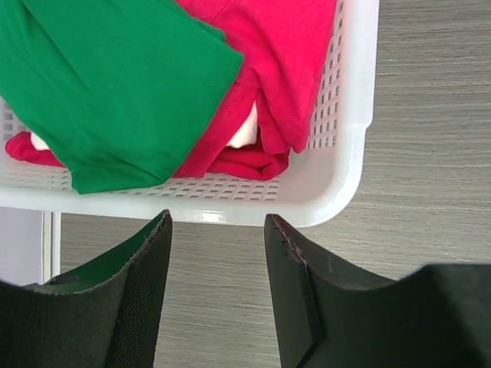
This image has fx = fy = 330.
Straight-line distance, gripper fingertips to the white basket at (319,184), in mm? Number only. 81
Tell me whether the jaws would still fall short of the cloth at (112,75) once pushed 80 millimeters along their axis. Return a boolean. true
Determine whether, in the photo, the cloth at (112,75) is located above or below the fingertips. above
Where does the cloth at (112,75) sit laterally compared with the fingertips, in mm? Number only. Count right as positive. -73
